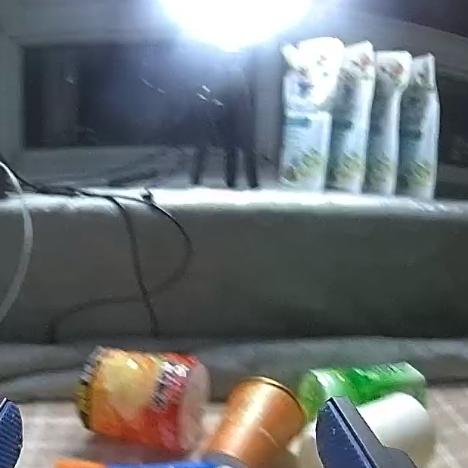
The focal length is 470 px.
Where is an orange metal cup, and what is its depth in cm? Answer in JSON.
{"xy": [264, 416], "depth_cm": 34.7}
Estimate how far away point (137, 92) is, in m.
1.166
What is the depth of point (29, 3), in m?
1.016
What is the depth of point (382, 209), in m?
0.475
